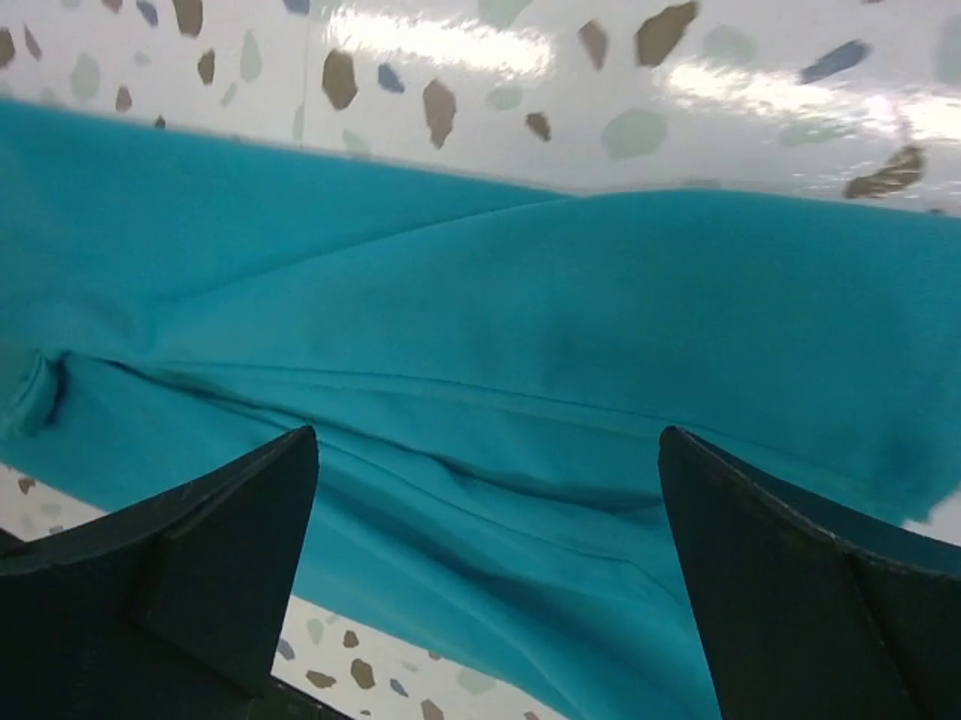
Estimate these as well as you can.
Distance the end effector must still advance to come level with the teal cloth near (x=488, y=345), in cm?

6.1 cm

